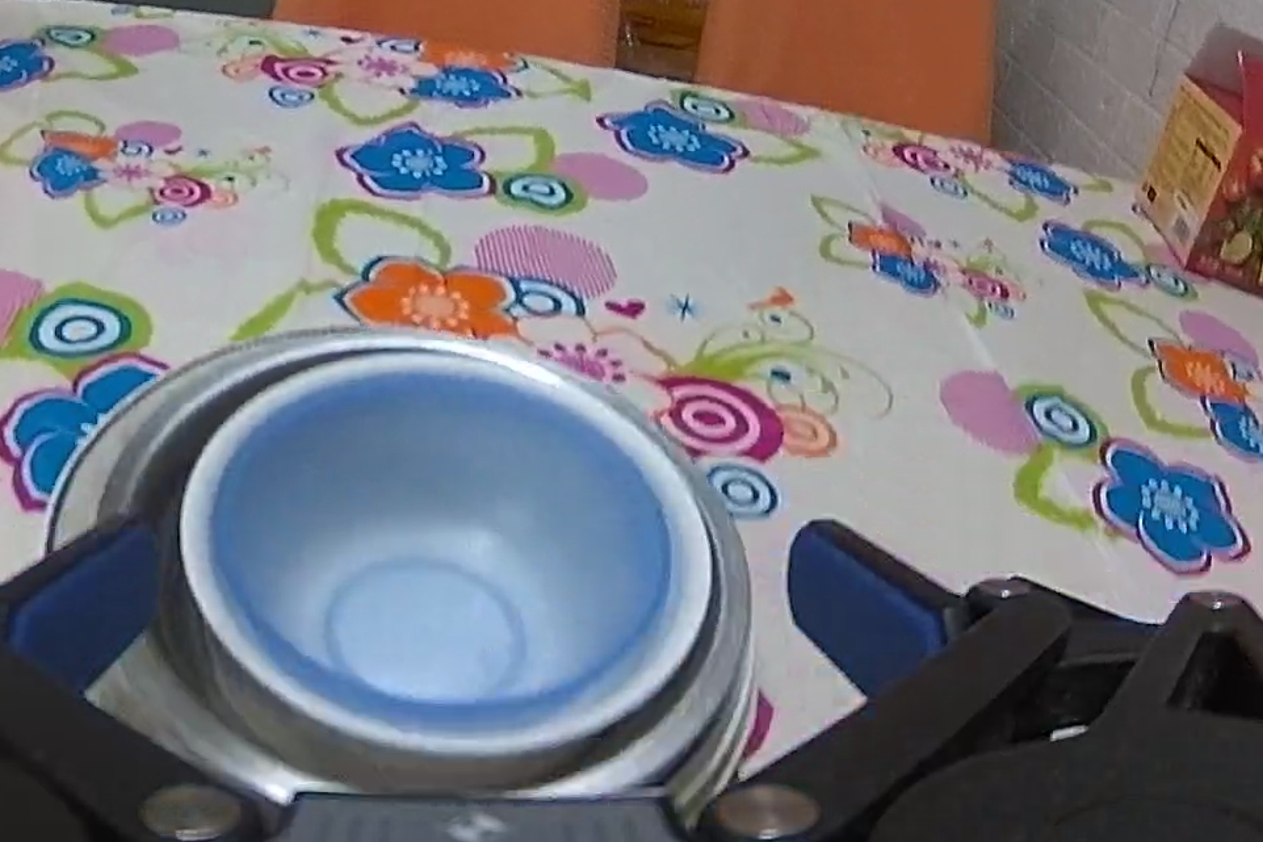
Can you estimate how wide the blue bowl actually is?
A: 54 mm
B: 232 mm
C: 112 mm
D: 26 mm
C
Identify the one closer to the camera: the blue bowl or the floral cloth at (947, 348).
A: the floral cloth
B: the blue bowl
B
